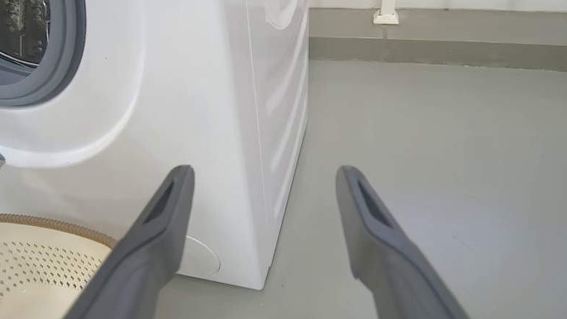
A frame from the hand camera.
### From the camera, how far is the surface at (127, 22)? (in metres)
0.265 m

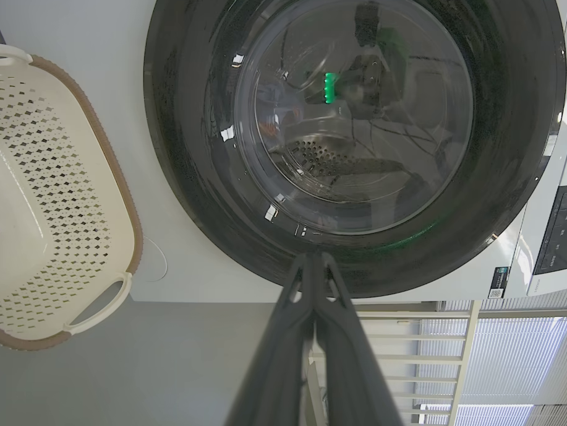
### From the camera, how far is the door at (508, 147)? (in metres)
0.296 m

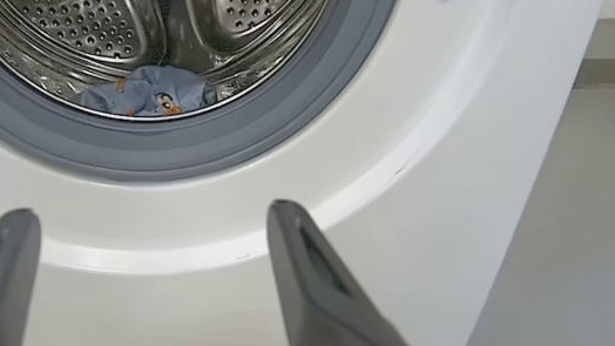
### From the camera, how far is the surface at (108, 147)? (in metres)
0.386 m

